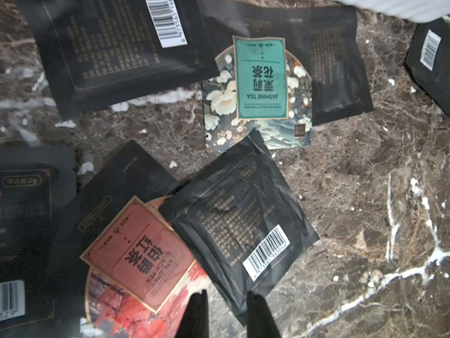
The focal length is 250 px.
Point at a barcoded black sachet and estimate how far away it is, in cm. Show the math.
Location: (239, 220)
Edge pixels: (206, 167), (283, 274)
Apparent size = √((283 − 206)² + (274 − 167)²) = 132 px
Physical size ≈ 8.8 cm
Distance = focal length × physical size ÷ apparent size = 250 × 8.8 ÷ 132 = 16.7 cm
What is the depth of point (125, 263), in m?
0.131
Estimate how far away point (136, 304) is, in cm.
13.4
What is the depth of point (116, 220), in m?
0.130
